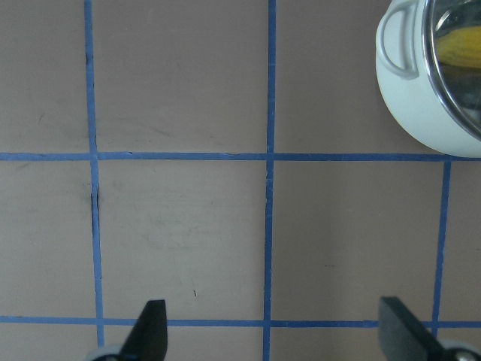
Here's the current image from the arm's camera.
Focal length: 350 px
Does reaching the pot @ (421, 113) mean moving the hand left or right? right
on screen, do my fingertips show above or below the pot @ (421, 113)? below
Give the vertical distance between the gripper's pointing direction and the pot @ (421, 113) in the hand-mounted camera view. up by 10.8 centimeters
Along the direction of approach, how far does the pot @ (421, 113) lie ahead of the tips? 22.4 centimeters
